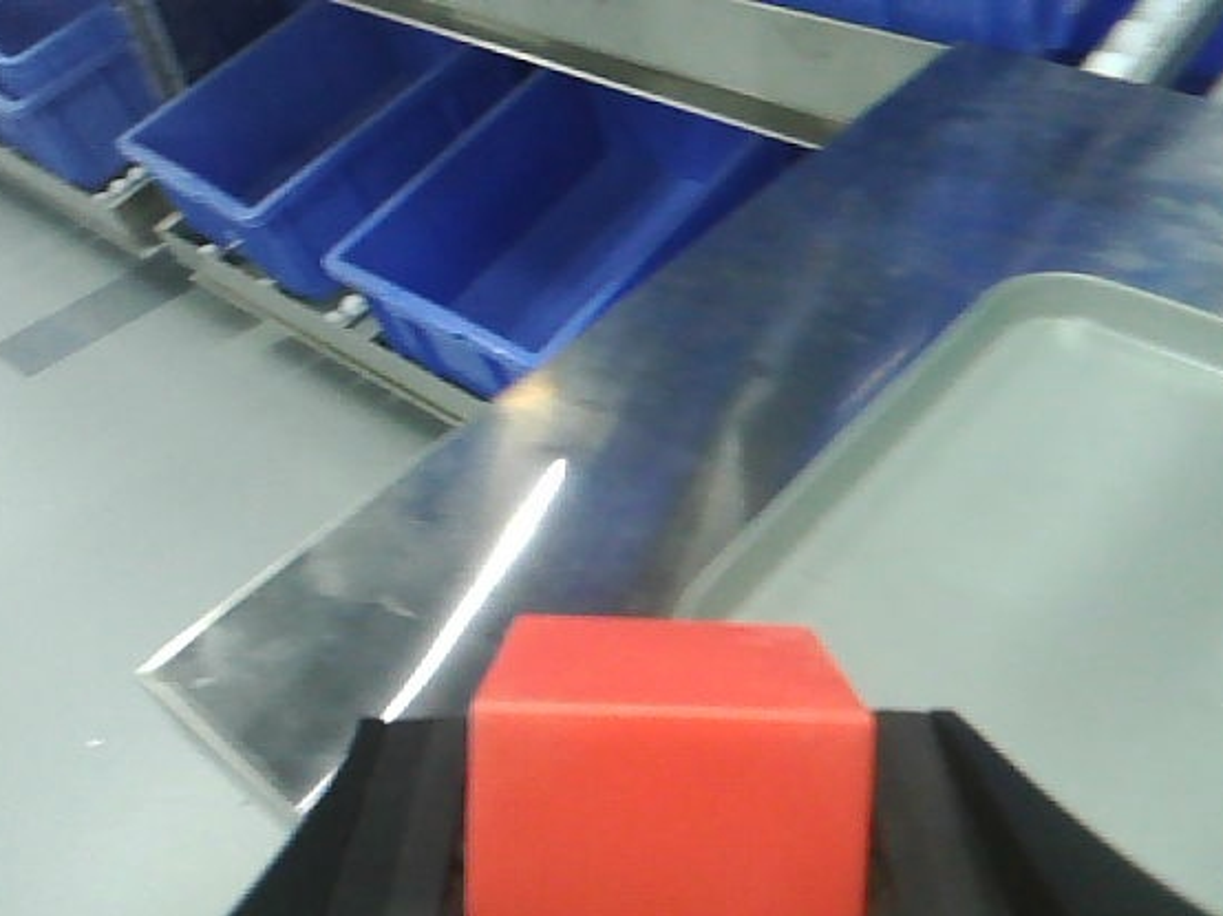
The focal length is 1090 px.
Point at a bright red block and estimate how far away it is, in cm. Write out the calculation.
Location: (667, 828)
Edge pixels: (464, 837), (873, 837)
Size in the image = 873 - 464 = 409 px
Physical size ≈ 3.5 cm
Depth = focal length × physical size / size in the image = 1090 × 3.5 / 409 = 9.3 cm
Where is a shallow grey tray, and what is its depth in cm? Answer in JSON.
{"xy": [1098, 533], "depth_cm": 35.2}
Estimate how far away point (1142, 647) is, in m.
0.32
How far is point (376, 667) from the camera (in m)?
0.35
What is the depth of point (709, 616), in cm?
34.4
